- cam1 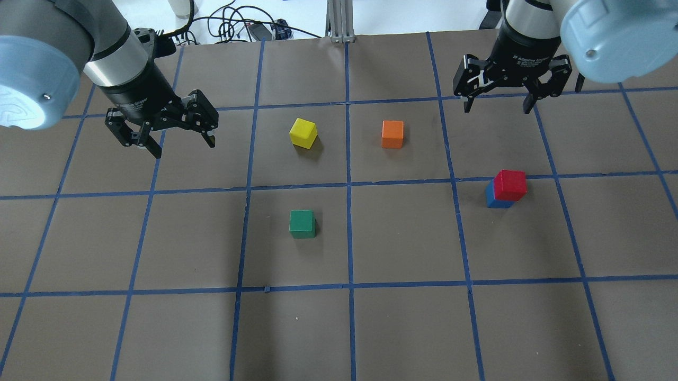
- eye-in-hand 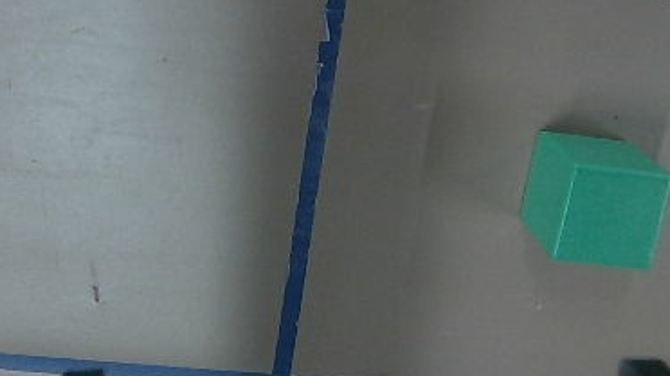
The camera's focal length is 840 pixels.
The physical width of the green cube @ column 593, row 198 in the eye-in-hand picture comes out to seven centimetres.
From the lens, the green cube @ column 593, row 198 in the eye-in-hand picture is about thirty-eight centimetres away.
